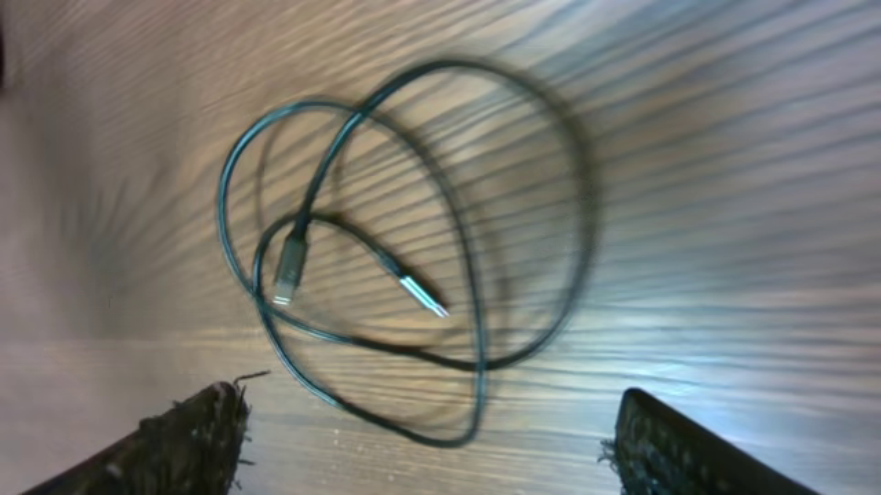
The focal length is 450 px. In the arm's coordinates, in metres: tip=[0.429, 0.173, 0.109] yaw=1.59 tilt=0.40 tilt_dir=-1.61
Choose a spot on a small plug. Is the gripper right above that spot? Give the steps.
Small plug: at (292, 263)
Going straight down, the gripper lands at: (542, 230)
Gap right in the picture ≈ -0.130 m
Gap up in the picture ≈ -0.037 m
Picture right, in the arm's axes = (cos(yaw), sin(yaw)) = (cos(1.59), sin(1.59)) = (-0.019, 1.000)
Picture up, in the arm's axes = (-sin(yaw), cos(yaw)) = (-1.000, -0.019)
Move = gap right × picture right + gap up × picture up = -0.130 × (-0.019, 1.000) + (-0.037) × (-1.000, -0.019) = (0.039, -0.129) m
New position = tip + move = (0.429, 0.173) + (0.039, -0.129) = (0.468, 0.044) m
Length of the move = √(0.039² + (-0.129)²) = 0.135 m
Lined up (within 0.02 m)? 0.135 ≥ 0.02, so no
